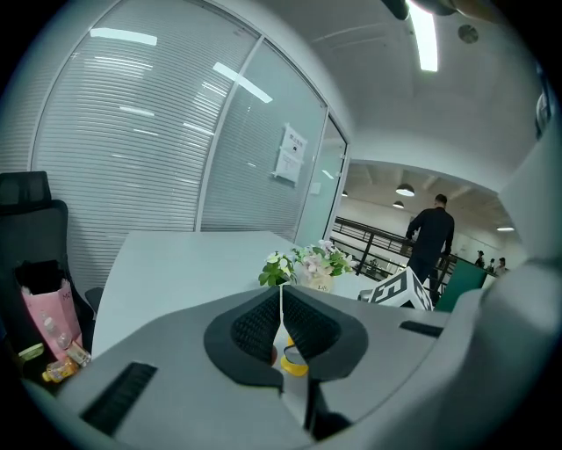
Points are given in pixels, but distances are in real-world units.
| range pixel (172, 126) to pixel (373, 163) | 108 inches. |
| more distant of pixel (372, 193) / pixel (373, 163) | Pixel (372, 193). |
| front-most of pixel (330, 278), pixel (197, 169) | Pixel (330, 278). |
